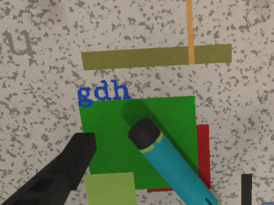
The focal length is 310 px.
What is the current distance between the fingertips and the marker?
About 6.1 cm from the marker.
